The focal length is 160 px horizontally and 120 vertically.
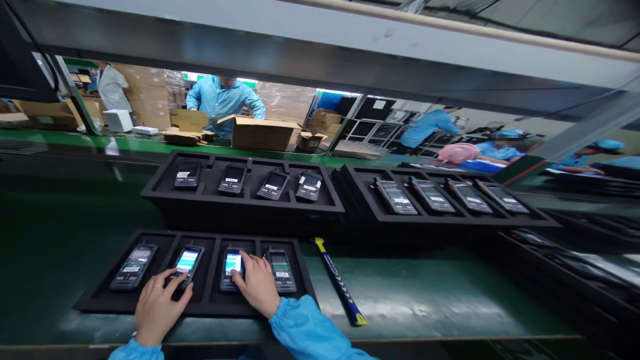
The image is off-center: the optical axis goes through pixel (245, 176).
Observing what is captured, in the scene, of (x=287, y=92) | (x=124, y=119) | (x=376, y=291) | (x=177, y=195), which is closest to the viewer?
(x=177, y=195)

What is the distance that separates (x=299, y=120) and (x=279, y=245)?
138.75 inches

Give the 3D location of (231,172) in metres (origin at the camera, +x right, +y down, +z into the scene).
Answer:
(-0.039, -0.014, 0.443)

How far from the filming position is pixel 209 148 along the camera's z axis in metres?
1.406

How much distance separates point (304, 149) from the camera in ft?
5.091

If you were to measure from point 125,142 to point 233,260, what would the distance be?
1.731 meters

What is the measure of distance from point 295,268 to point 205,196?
13.63 inches

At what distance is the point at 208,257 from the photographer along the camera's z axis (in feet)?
1.385

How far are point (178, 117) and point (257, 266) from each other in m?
1.521

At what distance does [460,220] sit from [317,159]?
1164mm

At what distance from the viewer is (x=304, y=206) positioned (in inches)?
15.55

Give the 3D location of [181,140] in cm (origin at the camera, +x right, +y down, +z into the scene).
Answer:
(-52.7, -38.2, 129.0)

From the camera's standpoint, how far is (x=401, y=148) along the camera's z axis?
3.616 m

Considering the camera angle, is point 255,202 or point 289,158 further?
point 289,158

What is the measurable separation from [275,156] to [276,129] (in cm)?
36.7

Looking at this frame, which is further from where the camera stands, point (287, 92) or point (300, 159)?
point (287, 92)

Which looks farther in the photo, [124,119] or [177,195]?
[124,119]

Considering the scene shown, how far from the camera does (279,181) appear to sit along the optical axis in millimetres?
439

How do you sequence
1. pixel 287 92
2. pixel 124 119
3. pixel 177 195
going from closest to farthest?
pixel 177 195
pixel 124 119
pixel 287 92

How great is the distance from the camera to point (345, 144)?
1.577 m

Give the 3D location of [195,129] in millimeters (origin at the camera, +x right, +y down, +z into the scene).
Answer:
(-435, -534, 1373)

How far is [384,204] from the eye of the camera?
40.4 cm

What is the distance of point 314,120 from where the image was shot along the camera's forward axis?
3966 millimetres
